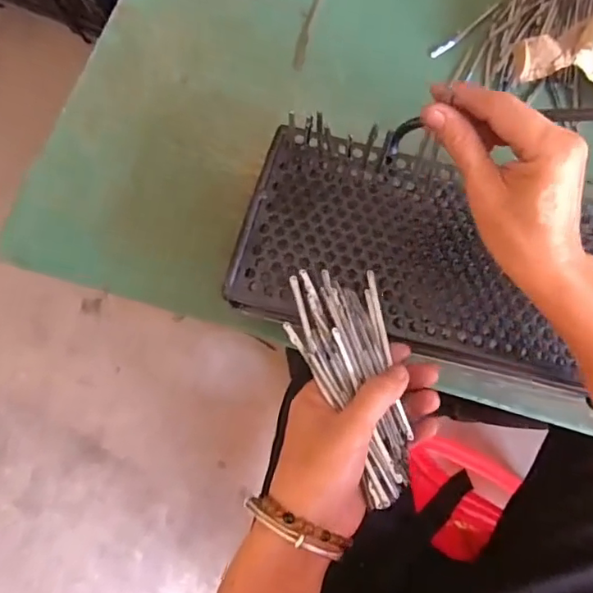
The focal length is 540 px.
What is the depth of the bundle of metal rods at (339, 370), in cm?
35.2
